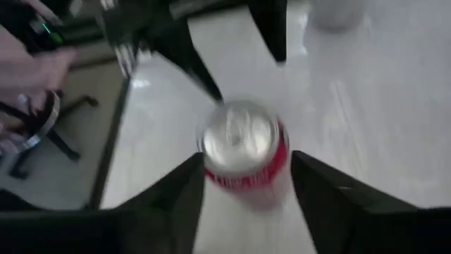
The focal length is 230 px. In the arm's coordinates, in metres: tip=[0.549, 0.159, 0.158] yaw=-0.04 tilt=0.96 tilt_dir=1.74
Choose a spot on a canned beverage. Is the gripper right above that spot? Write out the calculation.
Canned beverage: at (243, 141)
Where the gripper would land: (279, 223)
Offset right in the image ~ -0.006 m
Offset up in the image ~ 0.027 m
Image right, in the arm's axes = (cos(yaw), sin(yaw)) = (cos(-0.04), sin(-0.04)) = (0.999, -0.040)
Image up, in the arm's axes = (-sin(yaw), cos(yaw)) = (0.040, 0.999)
Move = offset right * image right + offset up * image up = -0.006 * (0.999, -0.040) + 0.027 * (0.040, 0.999) = (-0.005, 0.027) m
New position = tip + move = (0.549, 0.159) + (-0.005, 0.027) = (0.544, 0.186) m
Length of the move = sqrt((-0.005)**2 + 0.027**2) = 0.027 m
Lined up (within 0.02 m)? 0.027 >= 0.02, so no
